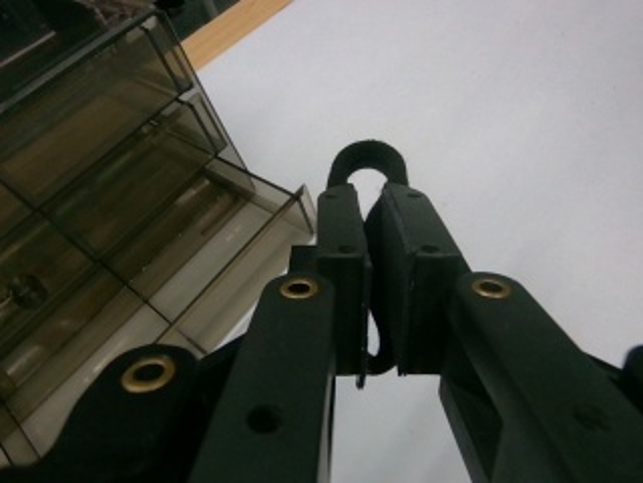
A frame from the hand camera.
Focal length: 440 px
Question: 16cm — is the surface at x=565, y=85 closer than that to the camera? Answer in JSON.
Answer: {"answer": false}

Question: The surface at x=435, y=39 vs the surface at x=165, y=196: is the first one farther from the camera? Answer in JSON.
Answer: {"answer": true}

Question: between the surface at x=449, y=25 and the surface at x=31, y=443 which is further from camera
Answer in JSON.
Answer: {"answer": "surface at x=449, y=25"}

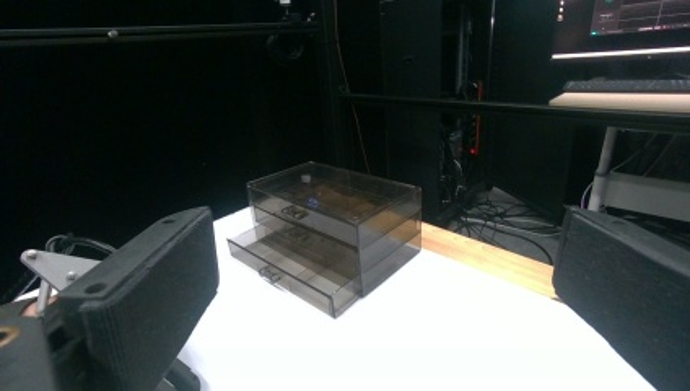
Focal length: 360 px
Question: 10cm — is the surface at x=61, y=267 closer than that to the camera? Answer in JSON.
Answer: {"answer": false}

